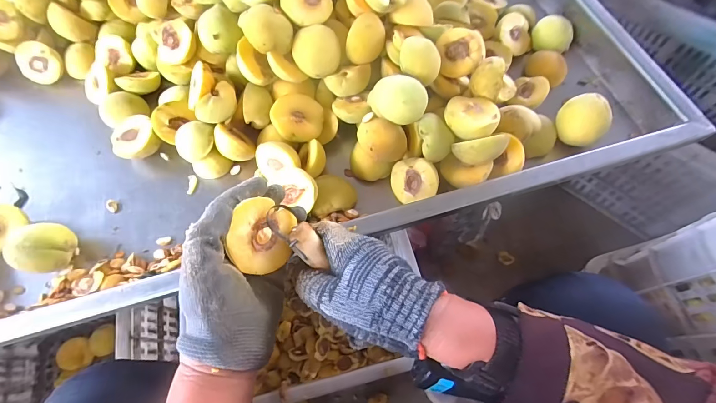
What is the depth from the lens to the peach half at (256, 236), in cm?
29.1
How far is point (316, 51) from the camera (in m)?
0.402
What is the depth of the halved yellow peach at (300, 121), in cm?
44.8
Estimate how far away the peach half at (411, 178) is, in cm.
42.3
